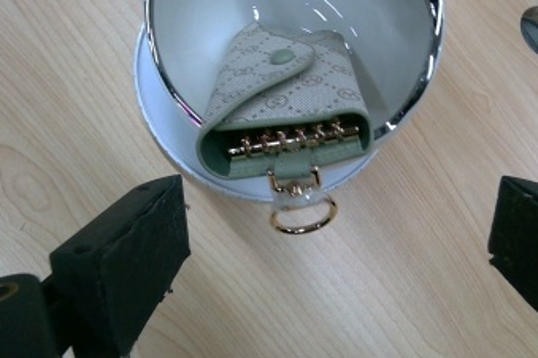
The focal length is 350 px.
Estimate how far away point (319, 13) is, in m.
0.172
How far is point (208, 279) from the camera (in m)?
0.201
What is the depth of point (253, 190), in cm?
20.1
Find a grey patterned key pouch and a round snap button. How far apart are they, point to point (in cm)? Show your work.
Grey patterned key pouch: at (288, 124), depth ≈ 12.1 cm
Round snap button: at (283, 56), depth ≈ 14.3 cm
Gap in the image plane ≈ 3.1 cm
Depth gap = 14.3 − 12.1 = 2.2 cm
Total distance = √(gap in the image plane² + depth gap²) = √(3.1² + 2.2²) = 3.8 cm
